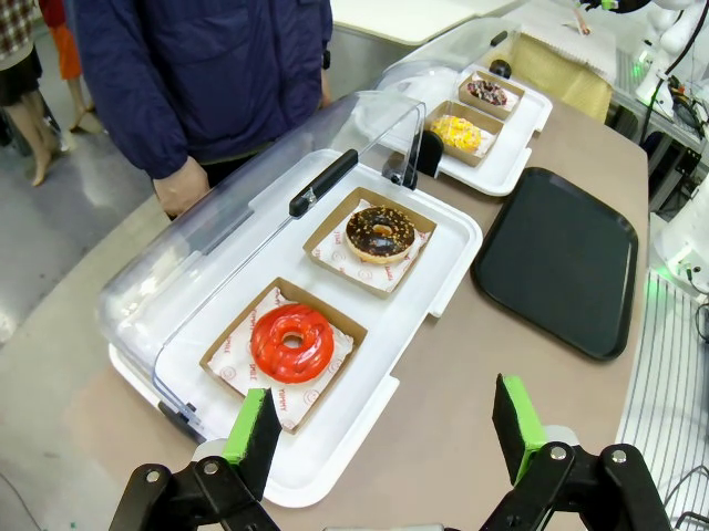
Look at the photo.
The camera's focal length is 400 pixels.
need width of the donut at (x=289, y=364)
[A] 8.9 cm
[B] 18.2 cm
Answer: A
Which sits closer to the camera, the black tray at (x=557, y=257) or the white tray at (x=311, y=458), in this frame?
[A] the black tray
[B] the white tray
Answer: B
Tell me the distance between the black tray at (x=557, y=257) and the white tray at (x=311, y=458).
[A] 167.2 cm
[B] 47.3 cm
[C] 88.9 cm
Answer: B
